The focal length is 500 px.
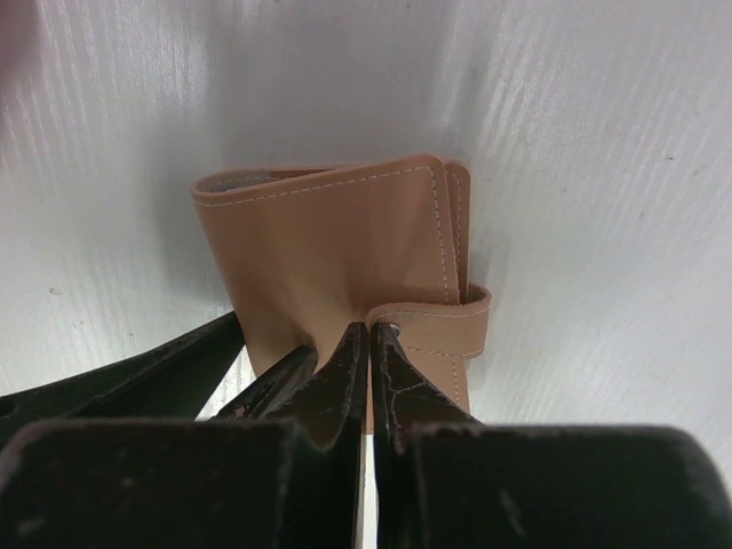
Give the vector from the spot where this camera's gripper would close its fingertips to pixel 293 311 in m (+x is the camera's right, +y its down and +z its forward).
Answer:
(-0.024, -0.005, 0.009)

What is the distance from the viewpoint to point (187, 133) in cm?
14.4

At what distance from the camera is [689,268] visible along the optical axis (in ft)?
0.500

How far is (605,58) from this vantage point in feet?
0.401

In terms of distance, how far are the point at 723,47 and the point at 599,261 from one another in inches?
2.52

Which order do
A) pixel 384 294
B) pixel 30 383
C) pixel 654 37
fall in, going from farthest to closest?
pixel 30 383 → pixel 384 294 → pixel 654 37

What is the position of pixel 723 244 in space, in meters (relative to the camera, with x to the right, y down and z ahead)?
(0.108, -0.009, 0.147)

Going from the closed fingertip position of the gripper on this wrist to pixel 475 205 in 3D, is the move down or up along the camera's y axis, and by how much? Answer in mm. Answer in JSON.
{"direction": "up", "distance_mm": 38}

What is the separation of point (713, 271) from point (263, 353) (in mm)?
149

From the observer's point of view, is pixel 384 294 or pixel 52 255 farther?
pixel 52 255

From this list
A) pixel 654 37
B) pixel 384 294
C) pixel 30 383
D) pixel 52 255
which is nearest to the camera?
pixel 654 37

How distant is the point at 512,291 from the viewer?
163 millimetres

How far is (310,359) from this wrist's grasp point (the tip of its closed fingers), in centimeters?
2.7

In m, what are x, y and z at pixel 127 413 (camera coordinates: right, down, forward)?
(-0.063, 0.037, 0.130)

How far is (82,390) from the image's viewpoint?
122 mm

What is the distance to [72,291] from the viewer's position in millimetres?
181

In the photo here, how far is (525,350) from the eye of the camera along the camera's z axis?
0.177m

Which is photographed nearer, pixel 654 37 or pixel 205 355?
pixel 654 37

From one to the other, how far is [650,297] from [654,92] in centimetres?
6.7

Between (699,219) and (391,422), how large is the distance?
4.81 inches

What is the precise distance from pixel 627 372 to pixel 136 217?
0.588ft

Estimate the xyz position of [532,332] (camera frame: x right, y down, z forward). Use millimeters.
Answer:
(58, 20, 172)

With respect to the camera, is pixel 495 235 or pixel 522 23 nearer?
pixel 522 23

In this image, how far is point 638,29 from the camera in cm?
11.8

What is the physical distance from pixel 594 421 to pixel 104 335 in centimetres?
19.5

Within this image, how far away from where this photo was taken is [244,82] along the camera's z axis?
0.134m

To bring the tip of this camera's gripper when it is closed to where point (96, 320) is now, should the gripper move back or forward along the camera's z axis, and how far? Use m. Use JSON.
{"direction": "forward", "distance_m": 0.039}
